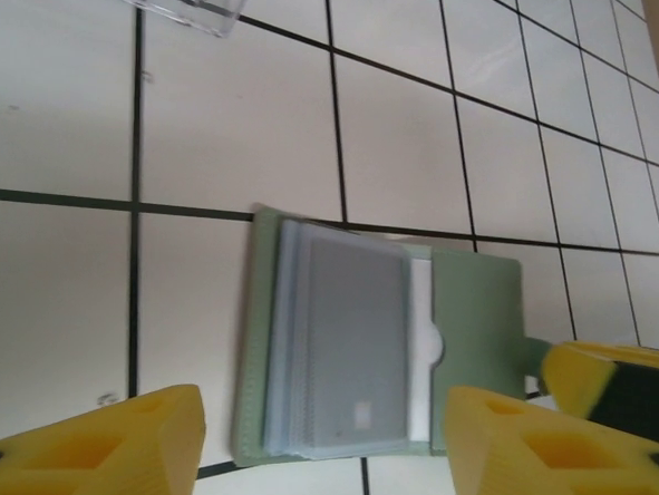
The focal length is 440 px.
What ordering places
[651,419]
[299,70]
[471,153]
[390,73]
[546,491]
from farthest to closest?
[471,153] → [390,73] → [299,70] → [651,419] → [546,491]

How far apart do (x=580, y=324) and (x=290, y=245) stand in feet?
0.821

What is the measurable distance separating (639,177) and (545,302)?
0.236 meters

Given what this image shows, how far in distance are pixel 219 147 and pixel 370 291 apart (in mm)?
96

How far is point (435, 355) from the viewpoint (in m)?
0.225

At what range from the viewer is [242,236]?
7.43 inches

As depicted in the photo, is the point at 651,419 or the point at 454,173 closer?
the point at 651,419

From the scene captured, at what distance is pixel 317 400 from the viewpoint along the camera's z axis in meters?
0.185

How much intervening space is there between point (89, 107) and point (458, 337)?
0.199 meters

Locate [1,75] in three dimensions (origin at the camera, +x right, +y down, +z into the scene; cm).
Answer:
(-11.4, -6.0, 14.9)

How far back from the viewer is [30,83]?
15.4cm

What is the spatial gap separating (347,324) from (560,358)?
96 mm

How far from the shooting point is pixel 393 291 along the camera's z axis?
220 millimetres

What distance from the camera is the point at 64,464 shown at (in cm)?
6.8

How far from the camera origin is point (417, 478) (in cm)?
21.6

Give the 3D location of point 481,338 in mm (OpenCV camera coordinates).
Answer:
(82, 49, 239)

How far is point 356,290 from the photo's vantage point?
20.7 cm

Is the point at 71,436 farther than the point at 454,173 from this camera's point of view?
No

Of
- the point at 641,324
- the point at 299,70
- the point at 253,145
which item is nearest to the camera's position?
the point at 253,145

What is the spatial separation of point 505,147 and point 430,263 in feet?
0.445

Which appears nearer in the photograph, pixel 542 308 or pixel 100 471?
pixel 100 471

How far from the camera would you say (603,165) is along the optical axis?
40.5 centimetres

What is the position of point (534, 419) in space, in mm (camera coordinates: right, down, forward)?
(35, 29, 76)
